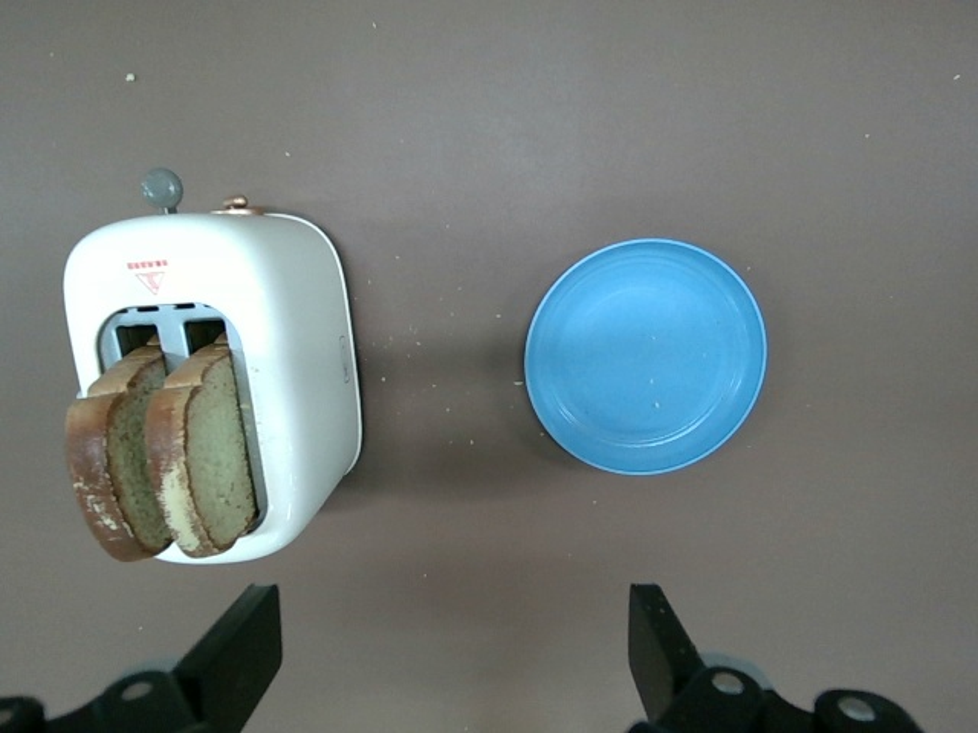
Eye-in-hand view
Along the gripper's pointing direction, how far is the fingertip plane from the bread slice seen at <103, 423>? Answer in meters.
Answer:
0.130 meters
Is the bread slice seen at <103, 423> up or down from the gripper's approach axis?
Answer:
up
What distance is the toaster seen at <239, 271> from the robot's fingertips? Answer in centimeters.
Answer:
25.0 centimeters
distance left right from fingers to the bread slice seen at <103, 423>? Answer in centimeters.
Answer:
18.4 centimeters to the left
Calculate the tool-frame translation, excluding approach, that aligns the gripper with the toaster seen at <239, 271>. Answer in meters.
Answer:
0.135 meters to the left, 0.105 meters up
